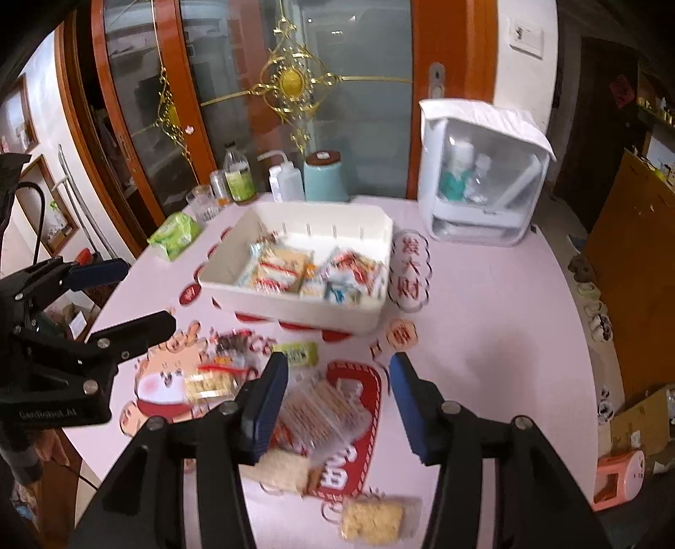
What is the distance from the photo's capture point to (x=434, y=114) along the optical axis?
1.141 feet

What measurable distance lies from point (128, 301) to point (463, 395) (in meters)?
0.757

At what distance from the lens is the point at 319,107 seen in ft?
1.756

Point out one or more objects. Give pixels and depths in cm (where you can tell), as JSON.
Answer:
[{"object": "small green packet", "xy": [298, 354], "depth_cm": 37.8}, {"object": "white bin", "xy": [295, 305], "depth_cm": 37.5}, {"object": "teal jar", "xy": [325, 177], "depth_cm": 56.8}, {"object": "white dispenser box", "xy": [481, 177], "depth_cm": 41.3}, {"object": "clear cracker pack", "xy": [325, 411]}, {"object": "yellow biscuit pack", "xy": [371, 524]}]

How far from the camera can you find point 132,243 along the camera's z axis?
1104 mm

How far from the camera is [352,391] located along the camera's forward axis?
0.353 metres

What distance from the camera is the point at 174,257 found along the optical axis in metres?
0.575

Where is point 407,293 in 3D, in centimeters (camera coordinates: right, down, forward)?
(12.5, 0.5, 45.8)

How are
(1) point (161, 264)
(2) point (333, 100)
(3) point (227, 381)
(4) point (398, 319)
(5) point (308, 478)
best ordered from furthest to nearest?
(1) point (161, 264), (2) point (333, 100), (4) point (398, 319), (3) point (227, 381), (5) point (308, 478)

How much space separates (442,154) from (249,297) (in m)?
0.410

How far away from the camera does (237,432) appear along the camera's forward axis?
72 mm

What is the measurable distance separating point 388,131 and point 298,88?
0.256 m

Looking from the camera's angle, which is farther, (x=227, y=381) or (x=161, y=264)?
(x=161, y=264)

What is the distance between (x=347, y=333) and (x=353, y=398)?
0.109 metres

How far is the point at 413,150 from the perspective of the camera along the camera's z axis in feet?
1.867

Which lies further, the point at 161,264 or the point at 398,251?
the point at 161,264

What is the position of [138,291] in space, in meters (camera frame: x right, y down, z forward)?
(-0.513, 0.002, 0.518)

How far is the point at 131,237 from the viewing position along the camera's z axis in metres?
1.075
